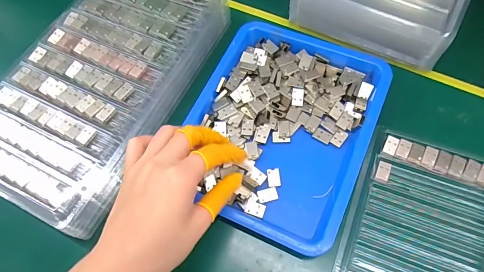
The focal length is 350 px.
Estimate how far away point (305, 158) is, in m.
0.33
